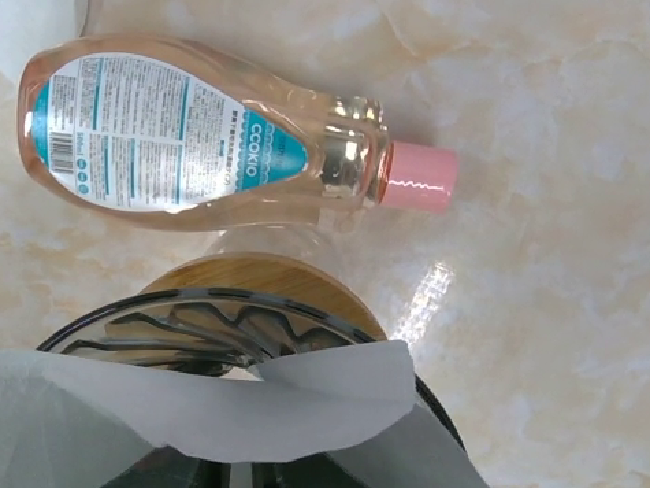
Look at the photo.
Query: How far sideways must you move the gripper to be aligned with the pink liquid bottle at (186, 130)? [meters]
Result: 0.026 left
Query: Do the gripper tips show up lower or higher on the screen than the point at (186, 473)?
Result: higher
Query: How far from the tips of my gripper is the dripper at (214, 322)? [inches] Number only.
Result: 1.9
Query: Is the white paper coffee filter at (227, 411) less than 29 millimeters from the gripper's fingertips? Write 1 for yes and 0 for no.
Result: 0
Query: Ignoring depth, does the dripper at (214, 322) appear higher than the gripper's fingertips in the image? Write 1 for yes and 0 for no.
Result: 1
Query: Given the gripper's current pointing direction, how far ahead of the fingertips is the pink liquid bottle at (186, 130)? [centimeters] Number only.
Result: 13.5
